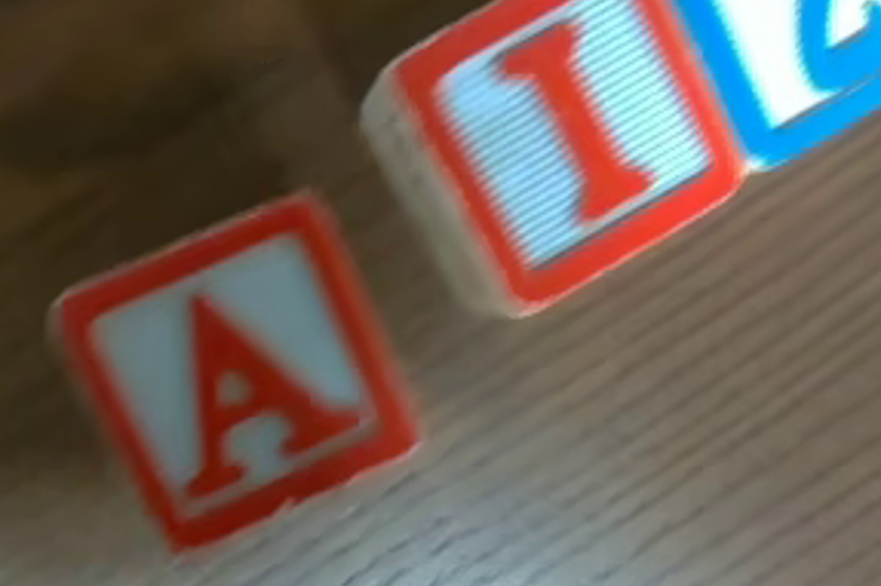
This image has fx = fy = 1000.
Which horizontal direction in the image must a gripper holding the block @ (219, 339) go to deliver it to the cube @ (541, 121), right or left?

right

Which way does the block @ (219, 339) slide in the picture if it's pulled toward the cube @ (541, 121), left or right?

right

